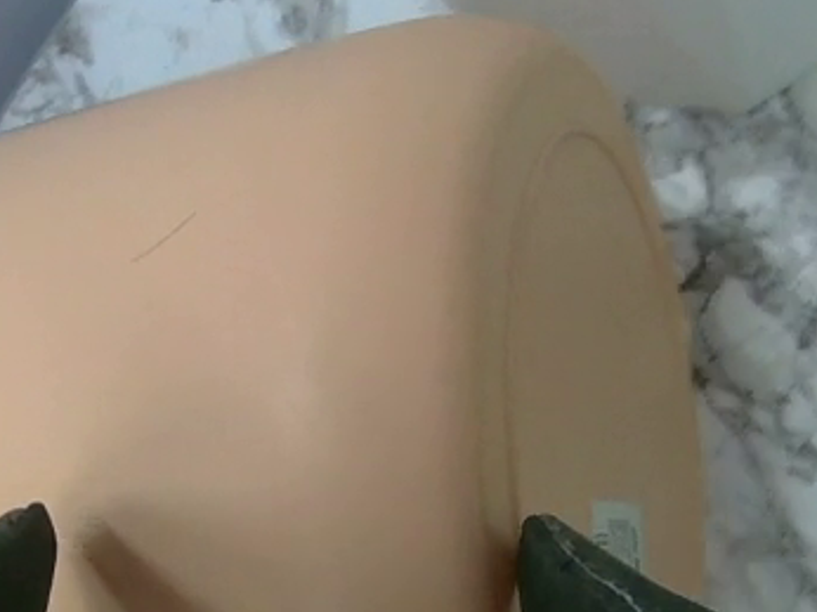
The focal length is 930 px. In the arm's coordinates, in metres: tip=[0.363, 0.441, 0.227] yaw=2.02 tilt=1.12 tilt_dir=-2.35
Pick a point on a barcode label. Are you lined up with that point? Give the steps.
Barcode label: pixel (617, 518)
Spot straight below the gripper: (280, 534)
Error right in the image: about 0.029 m
Error up in the image: about 0.004 m
Image right, in the arm's axes = (cos(yaw), sin(yaw)) = (cos(2.02), sin(2.02)) = (-0.434, 0.901)
Image up, in the arm's axes = (-sin(yaw), cos(yaw)) = (-0.901, -0.434)
Move = error right * image right + error up * image up = 0.029 * (-0.434, 0.901) + 0.004 * (-0.901, -0.434) = (-0.016, 0.024) m
Goal = tip + move = (0.363, 0.441) + (-0.016, 0.024) = (0.347, 0.465) m
Length of the move = sqrt((-0.016)^2 + 0.024^2) = 0.029 m
Lined up (within 0.02 m)? 0.029 >= 0.02, so no
